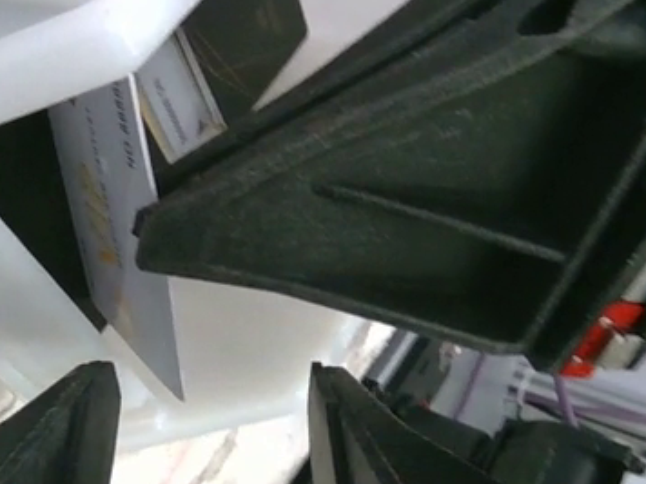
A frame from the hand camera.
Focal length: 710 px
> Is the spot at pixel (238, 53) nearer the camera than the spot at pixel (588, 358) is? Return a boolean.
False
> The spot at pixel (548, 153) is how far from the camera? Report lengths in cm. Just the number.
14.1
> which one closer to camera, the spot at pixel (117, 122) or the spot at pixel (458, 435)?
spot at pixel (117, 122)
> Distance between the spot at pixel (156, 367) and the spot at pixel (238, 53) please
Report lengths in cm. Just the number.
11.0
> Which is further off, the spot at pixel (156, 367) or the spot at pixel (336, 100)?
spot at pixel (156, 367)
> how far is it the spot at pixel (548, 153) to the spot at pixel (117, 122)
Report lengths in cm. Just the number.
8.2
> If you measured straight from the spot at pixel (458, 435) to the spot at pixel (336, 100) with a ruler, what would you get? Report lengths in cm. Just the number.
36.1
